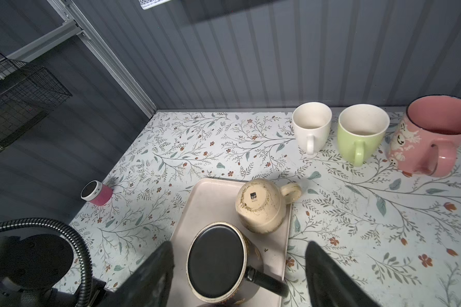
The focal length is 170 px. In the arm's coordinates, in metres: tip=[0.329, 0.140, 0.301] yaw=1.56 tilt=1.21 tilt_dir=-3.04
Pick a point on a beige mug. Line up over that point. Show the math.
Beige mug: pixel (262, 199)
Going straight down, the gripper lands at: (286, 293)
Offset right in the image ~ -0.017 m
Offset up in the image ~ 0.125 m
Image right, in the arm's axes = (cos(yaw), sin(yaw)) = (cos(1.56), sin(1.56)) = (0.011, 1.000)
Image up, in the arm's axes = (-sin(yaw), cos(yaw)) = (-1.000, 0.011)
Move = offset right * image right + offset up * image up = -0.017 * (0.011, 1.000) + 0.125 * (-1.000, 0.011) = (-0.125, -0.016) m
Target = tip + move = (0.329, 0.140) + (-0.125, -0.016) = (0.204, 0.124) m
Length of the move = sqrt((-0.125)**2 + (-0.016)**2) = 0.126 m
Lined up before the move (within 0.02 m)? 0.126 >= 0.02, so no
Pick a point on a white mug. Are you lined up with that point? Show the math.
White mug: pixel (311, 117)
Going straight down, the gripper lands at: (286, 293)
Offset right in the image ~ 0.115 m
Offset up in the image ~ 0.316 m
Image right, in the arm's axes = (cos(yaw), sin(yaw)) = (cos(1.56), sin(1.56)) = (0.011, 1.000)
Image up, in the arm's axes = (-sin(yaw), cos(yaw)) = (-1.000, 0.011)
Move = offset right * image right + offset up * image up = 0.115 * (0.011, 1.000) + 0.316 * (-1.000, 0.011) = (-0.315, 0.118) m
Target = tip + move = (0.329, 0.140) + (-0.315, 0.118) = (0.014, 0.258) m
Length of the move = sqrt((-0.315)**2 + 0.118**2) = 0.336 m
Lined up (within 0.02 m)? 0.336 >= 0.02, so no
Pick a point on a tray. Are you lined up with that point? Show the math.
Tray: pixel (209, 207)
Going straight down, the gripper lands at: (286, 293)
Offset right in the image ~ -0.170 m
Offset up in the image ~ 0.172 m
Image right, in the arm's axes = (cos(yaw), sin(yaw)) = (cos(1.56), sin(1.56)) = (0.011, 1.000)
Image up, in the arm's axes = (-sin(yaw), cos(yaw)) = (-1.000, 0.011)
Move = offset right * image right + offset up * image up = -0.170 * (0.011, 1.000) + 0.172 * (-1.000, 0.011) = (-0.174, -0.168) m
Target = tip + move = (0.329, 0.140) + (-0.174, -0.168) = (0.155, -0.028) m
Length of the move = sqrt((-0.174)**2 + (-0.168)**2) = 0.242 m
Lined up (within 0.02 m)? 0.242 >= 0.02, so no
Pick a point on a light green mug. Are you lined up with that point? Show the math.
Light green mug: pixel (363, 120)
Going straight down, the gripper lands at: (286, 293)
Offset right in the image ~ 0.209 m
Offset up in the image ~ 0.272 m
Image right, in the arm's axes = (cos(yaw), sin(yaw)) = (cos(1.56), sin(1.56)) = (0.011, 1.000)
Image up, in the arm's axes = (-sin(yaw), cos(yaw)) = (-1.000, 0.011)
Move = offset right * image right + offset up * image up = 0.209 * (0.011, 1.000) + 0.272 * (-1.000, 0.011) = (-0.270, 0.212) m
Target = tip + move = (0.329, 0.140) + (-0.270, 0.212) = (0.059, 0.352) m
Length of the move = sqrt((-0.270)**2 + 0.212**2) = 0.343 m
Lined up (within 0.02 m)? 0.343 >= 0.02, so no
